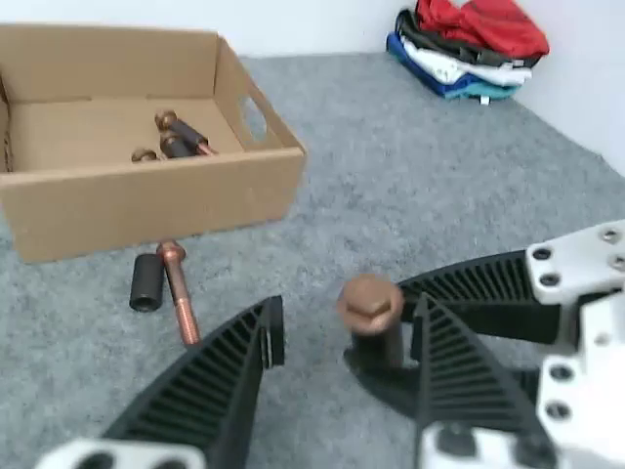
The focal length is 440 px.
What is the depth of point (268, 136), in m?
0.37
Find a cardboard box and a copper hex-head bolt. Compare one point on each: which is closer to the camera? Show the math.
Cardboard box: pixel (85, 88), depth ≈ 39.3 cm
Copper hex-head bolt: pixel (369, 305), depth ≈ 13.3 cm
Depths: 13.3 < 39.3
Answer: copper hex-head bolt
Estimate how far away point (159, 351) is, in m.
0.26
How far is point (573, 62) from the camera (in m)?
0.60
